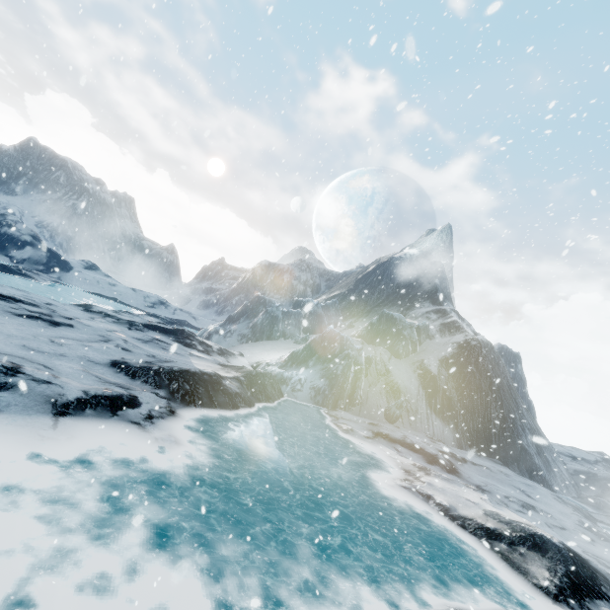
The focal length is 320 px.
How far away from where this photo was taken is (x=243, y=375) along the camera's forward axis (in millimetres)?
17803

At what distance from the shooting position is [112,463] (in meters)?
6.71

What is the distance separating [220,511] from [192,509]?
61 centimetres

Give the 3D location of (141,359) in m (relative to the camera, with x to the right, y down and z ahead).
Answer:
(-7.32, 2.49, 14.14)

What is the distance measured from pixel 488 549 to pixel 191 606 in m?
8.83

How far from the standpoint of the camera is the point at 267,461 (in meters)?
10.2

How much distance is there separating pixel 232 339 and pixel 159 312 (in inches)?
965

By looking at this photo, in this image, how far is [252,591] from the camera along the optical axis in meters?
4.94

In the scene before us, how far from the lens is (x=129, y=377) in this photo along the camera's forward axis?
11920 mm

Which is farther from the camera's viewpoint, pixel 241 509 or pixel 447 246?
pixel 447 246

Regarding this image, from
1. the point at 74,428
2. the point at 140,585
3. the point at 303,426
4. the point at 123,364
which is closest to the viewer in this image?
the point at 140,585

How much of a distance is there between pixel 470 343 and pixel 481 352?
57.2 inches

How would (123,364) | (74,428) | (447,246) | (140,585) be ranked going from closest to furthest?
1. (140,585)
2. (74,428)
3. (123,364)
4. (447,246)

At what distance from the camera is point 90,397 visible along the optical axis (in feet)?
28.0

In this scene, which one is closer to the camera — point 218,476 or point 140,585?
point 140,585

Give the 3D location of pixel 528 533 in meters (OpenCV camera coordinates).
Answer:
(6.96, 7.12, 9.90)

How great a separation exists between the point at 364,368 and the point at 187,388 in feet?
58.4

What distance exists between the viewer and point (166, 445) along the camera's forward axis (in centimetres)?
807

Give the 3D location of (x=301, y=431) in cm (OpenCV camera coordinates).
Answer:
(-15, 615, 1528)

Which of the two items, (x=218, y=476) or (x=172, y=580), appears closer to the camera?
(x=172, y=580)

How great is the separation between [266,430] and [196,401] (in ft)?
10.5

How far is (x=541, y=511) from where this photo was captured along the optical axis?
14.9m

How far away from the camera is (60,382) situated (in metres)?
8.68
